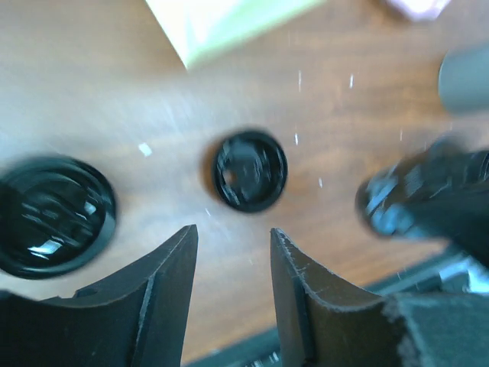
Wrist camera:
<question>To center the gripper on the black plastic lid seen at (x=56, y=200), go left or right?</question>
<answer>left</answer>
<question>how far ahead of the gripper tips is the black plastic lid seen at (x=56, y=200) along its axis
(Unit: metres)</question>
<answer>around 0.062 m</answer>
